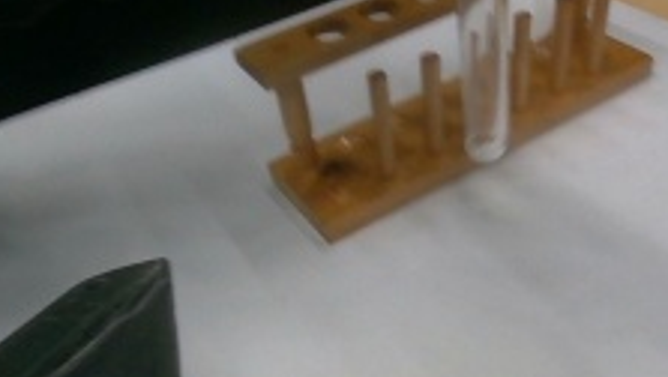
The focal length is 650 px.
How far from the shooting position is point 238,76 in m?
0.484

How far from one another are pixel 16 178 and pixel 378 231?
0.237 metres

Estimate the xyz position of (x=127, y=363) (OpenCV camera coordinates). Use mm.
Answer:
(-24, 21, 78)

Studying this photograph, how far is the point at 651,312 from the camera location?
0.266 meters

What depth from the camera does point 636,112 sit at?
1.247ft

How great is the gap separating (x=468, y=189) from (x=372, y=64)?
0.153 meters

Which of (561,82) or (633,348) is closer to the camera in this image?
(633,348)

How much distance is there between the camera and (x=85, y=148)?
0.440 meters

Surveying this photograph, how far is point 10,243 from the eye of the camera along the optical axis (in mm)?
375

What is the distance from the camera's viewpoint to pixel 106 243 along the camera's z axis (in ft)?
1.187

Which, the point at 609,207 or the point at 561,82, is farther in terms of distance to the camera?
the point at 561,82

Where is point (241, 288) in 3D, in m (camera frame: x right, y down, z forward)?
(-0.044, 0.049, 0.319)

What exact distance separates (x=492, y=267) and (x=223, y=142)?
19.7 centimetres

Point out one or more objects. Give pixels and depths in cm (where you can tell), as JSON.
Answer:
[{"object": "tube", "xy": [483, 31]}, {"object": "wooden rack", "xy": [435, 106], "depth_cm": 33.4}]

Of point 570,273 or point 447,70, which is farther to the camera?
point 447,70

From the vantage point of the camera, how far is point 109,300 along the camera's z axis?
0.082m

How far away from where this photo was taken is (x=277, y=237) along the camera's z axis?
1.126ft

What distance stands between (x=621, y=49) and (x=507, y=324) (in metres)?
0.225
